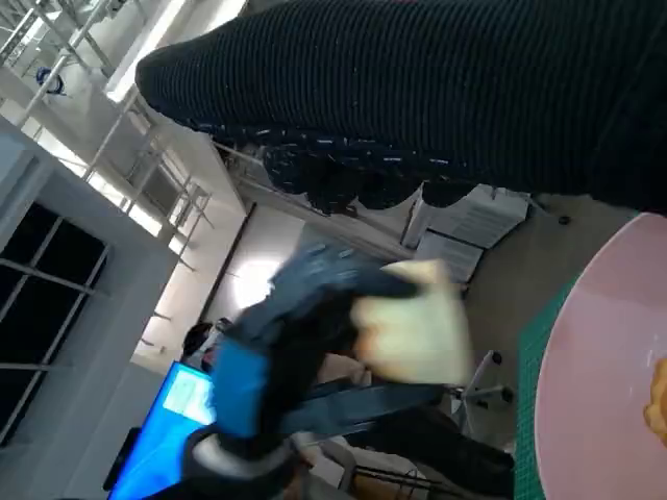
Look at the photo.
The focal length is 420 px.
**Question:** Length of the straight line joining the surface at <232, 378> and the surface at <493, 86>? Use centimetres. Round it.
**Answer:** 15 cm

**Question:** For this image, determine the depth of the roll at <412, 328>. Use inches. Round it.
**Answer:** 7 in

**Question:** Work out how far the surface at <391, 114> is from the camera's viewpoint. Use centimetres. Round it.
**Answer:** 7 cm

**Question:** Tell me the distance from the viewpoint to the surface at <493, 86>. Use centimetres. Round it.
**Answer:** 7 cm

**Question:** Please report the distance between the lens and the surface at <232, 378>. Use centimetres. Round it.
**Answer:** 17 cm

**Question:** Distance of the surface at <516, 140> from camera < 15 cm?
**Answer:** yes

